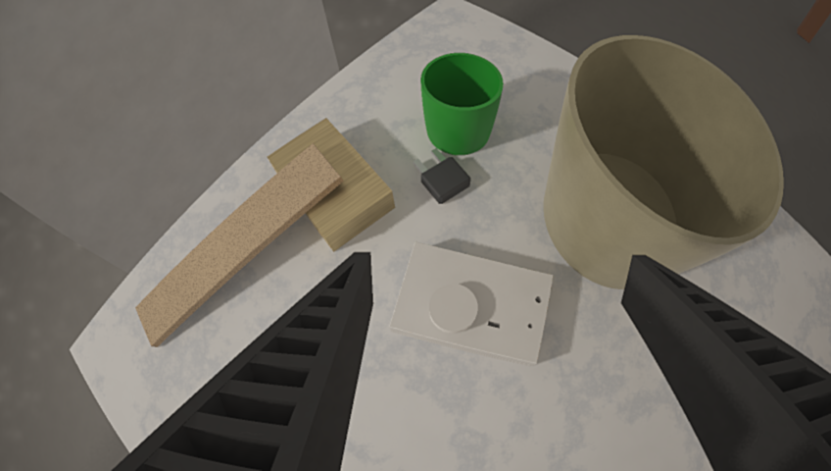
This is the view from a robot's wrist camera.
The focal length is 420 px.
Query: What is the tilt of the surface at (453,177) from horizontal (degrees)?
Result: 0
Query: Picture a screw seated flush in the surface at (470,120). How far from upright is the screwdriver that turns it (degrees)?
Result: 89
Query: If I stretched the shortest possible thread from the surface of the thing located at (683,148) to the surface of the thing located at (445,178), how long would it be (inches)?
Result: 2.8
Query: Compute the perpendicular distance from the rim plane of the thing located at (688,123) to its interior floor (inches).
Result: 5.8
